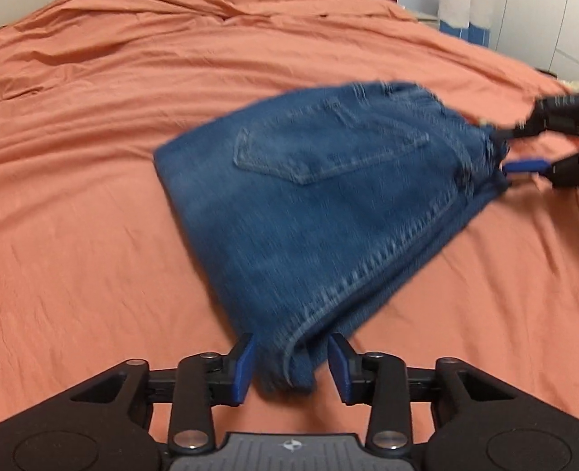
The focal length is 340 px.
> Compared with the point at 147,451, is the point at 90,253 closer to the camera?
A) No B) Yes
A)
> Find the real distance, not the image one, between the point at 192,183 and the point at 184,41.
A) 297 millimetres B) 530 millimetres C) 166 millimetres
B)
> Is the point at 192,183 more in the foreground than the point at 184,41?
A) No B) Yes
B)
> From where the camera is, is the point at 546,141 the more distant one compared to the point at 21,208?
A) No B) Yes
B)
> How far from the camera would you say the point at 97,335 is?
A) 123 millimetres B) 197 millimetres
B)
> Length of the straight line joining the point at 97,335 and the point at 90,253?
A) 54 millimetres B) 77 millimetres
B)
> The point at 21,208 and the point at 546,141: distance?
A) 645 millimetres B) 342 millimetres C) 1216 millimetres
A)
